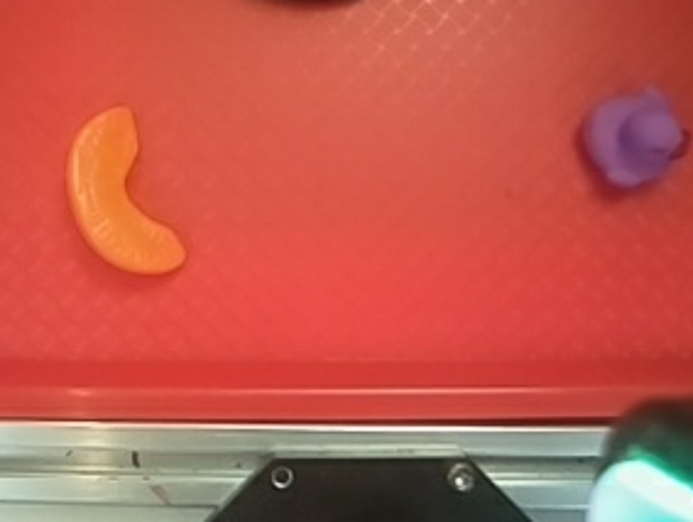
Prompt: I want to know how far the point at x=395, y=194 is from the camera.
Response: 11.8 inches

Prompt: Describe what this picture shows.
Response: A red textured tray holds an orange crescent-shaped piece and a small purple object, with a metal rail and a black plate along the bottom of the view.

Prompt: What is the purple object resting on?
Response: The purple object is on the red surface.

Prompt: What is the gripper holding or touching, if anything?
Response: Nothing that can be seen.

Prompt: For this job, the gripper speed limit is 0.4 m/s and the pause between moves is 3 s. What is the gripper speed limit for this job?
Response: The gripper speed limit is 0.4 m/s.

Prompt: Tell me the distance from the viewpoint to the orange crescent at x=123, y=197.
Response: 11.1 inches

